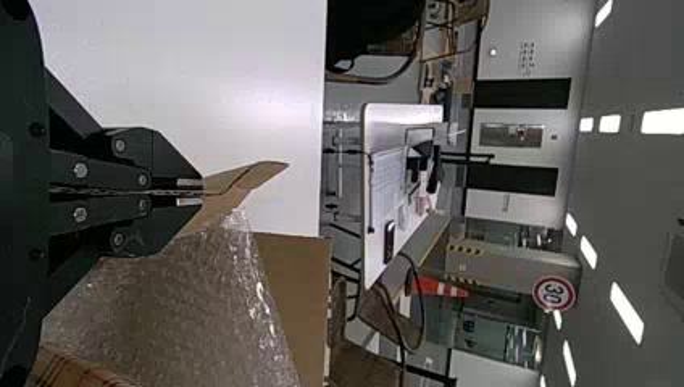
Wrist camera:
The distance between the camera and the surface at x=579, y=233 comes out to 7.14 m.
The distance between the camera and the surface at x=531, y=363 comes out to 8.80 m.
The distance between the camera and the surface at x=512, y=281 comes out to 7.42 m.
